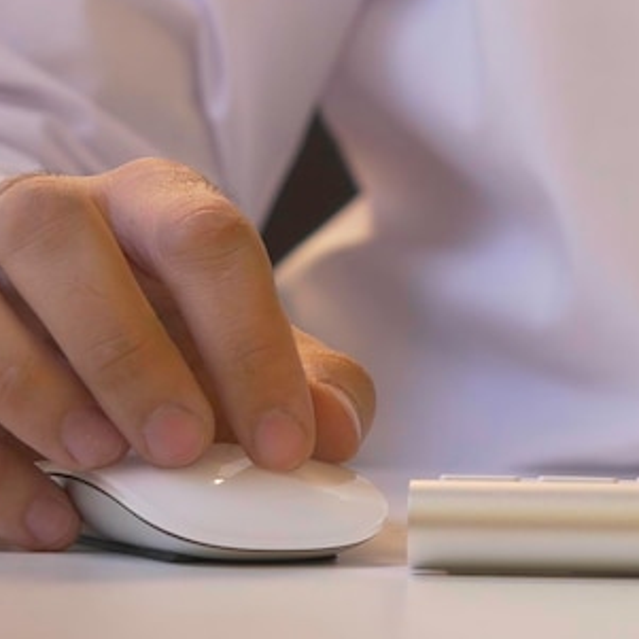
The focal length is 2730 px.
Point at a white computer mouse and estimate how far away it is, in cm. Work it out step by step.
Pixel: (226, 508)
Edges: (68, 495), (387, 512)
Size in the image = sqrt((387 - 68)^2 + (512 - 495)^2) = 319 px
Actual size ≈ 6.4 cm
Distance from the camera = focal length * actual size / size in the image = 2730 * 6.4 / 319 = 54.8 cm
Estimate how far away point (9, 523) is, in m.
0.56
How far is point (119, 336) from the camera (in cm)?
56.3
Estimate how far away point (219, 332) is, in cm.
57.0
